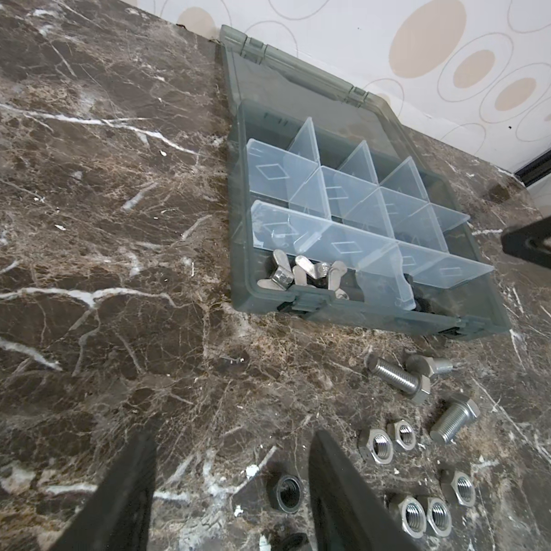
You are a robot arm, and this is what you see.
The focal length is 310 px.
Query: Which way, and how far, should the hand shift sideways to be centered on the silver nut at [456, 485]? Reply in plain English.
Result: The TCP must translate sideways to align with the silver nut at [456, 485], by 189 mm to the right.
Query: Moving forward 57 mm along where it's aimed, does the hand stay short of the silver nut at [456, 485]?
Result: yes
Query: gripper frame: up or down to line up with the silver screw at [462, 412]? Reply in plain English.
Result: For pointing at the silver screw at [462, 412], the required vertical shift in the end effector's frame is down.
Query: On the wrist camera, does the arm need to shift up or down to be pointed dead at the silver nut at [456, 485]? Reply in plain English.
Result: The gripper, to aim squarely at the silver nut at [456, 485], must move in the image down.
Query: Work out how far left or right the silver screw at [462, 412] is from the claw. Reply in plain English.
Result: With respect to the gripper tips, the lateral displacement of the silver screw at [462, 412] is 213 mm to the right.
